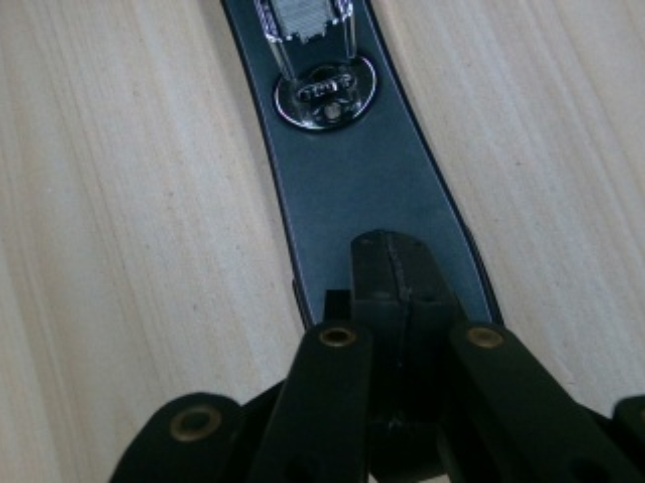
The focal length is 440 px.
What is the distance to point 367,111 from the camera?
0.116 meters

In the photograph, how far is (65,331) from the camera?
0.451ft

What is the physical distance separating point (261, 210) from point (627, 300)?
0.357 feet

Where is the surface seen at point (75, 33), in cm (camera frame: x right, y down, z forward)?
(-8.1, -6.8, 14.7)

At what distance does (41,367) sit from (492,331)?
0.135 meters

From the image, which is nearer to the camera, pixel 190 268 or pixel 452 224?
pixel 452 224

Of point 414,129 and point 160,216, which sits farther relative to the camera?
point 160,216

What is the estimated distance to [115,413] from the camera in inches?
5.24

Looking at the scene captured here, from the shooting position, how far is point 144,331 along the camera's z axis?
0.441ft

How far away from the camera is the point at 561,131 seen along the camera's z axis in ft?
0.411

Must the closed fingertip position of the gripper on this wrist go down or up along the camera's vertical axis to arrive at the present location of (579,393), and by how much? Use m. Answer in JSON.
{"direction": "down", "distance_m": 0.036}

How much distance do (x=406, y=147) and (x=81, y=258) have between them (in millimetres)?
104

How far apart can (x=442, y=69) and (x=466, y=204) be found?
1.66 inches

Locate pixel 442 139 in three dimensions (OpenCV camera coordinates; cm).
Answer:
(3.6, -3.0, 12.9)

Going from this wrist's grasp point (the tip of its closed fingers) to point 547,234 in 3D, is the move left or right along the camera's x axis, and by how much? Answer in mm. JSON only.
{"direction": "right", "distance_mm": 50}

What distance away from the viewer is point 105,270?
138 millimetres

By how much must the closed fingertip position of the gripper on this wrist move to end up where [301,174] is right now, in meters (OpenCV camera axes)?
(-0.020, -0.024, 0.006)

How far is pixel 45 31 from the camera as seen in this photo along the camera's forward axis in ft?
0.487

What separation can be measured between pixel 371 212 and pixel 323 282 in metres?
0.024

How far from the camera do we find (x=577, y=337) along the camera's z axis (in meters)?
0.119

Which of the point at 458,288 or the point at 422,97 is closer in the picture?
the point at 458,288

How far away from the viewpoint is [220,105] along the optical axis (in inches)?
5.45

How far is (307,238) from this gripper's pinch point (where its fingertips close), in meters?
0.021

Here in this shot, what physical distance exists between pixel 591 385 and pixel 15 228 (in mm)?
179

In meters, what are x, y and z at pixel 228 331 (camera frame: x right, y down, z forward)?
(-0.027, 0.027, 0.131)
